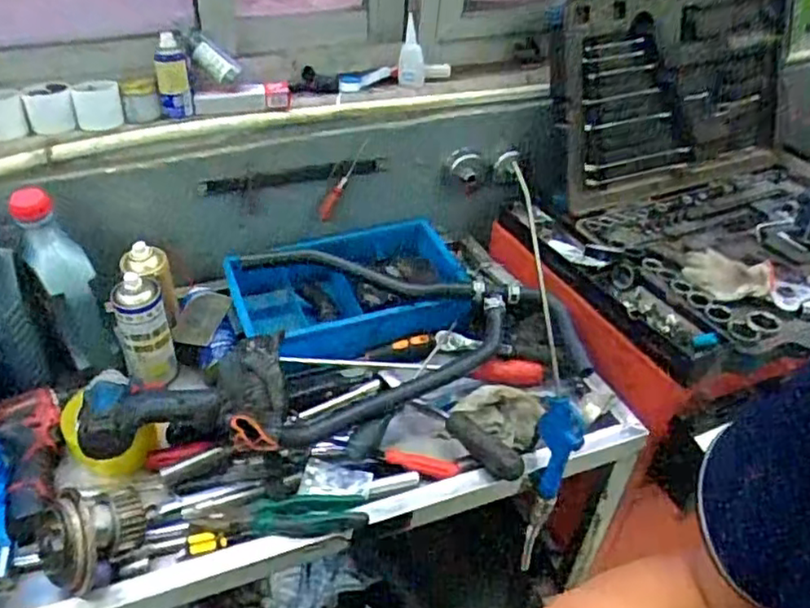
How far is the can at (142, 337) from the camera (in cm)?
87.9
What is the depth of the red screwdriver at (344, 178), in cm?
105.3
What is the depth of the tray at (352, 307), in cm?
100.1
